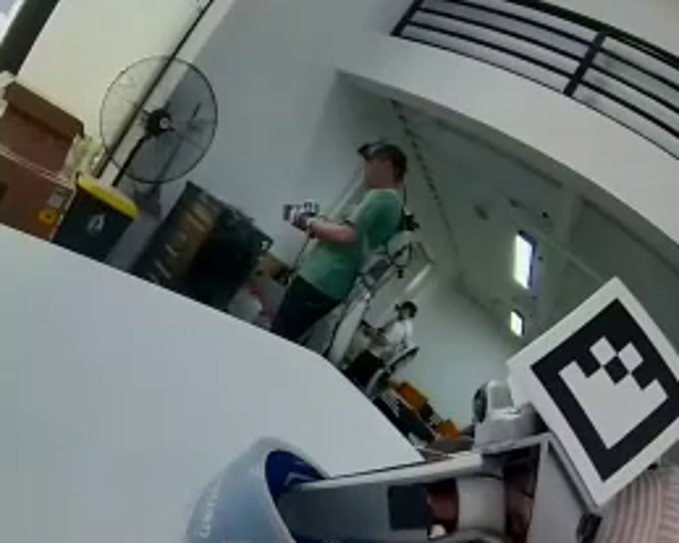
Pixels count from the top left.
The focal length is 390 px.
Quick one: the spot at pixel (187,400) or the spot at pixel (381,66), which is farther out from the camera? spot at pixel (381,66)
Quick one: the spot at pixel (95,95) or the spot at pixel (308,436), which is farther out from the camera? spot at pixel (95,95)
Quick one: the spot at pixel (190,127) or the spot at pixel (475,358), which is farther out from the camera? spot at pixel (475,358)
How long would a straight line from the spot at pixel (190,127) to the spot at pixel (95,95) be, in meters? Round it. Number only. 0.7
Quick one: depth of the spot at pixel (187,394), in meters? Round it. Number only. 0.3
